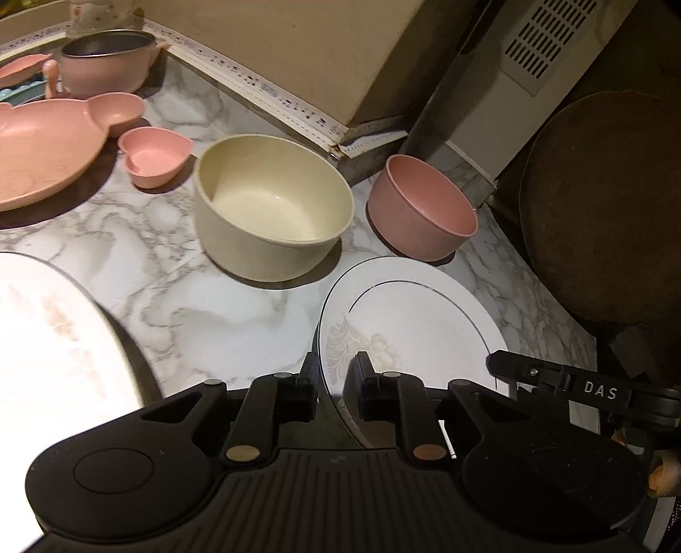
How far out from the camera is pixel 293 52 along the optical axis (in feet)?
0.784

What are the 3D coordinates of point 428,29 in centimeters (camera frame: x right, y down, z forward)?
(8.2, -22.5, 20.8)

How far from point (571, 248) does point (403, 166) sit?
304 mm

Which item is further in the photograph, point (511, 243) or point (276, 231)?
point (511, 243)

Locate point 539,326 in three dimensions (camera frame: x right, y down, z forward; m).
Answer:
(0.280, 0.060, 0.374)

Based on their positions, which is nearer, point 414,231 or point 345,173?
point 414,231

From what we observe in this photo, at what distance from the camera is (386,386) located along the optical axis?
0.347 feet

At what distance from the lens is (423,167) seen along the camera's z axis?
336mm

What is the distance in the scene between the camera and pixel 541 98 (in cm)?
32.2

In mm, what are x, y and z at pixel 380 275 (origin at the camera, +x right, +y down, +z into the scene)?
(29, -5, 215)

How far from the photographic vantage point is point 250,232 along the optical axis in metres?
0.172

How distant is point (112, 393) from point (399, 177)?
0.332 meters

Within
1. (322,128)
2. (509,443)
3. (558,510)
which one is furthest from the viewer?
(322,128)

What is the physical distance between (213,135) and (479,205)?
39.3 cm

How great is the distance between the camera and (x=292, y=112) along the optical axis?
0.274m

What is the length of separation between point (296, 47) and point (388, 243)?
215mm

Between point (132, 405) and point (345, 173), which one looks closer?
point (132, 405)

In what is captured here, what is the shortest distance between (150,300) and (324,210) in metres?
0.149

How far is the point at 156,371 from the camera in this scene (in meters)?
0.160

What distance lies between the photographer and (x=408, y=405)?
83mm

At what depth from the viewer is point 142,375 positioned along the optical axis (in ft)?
0.508

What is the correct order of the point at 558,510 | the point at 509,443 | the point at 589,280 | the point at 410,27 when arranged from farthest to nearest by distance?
the point at 589,280 > the point at 410,27 > the point at 509,443 > the point at 558,510

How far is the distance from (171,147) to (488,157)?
425 mm
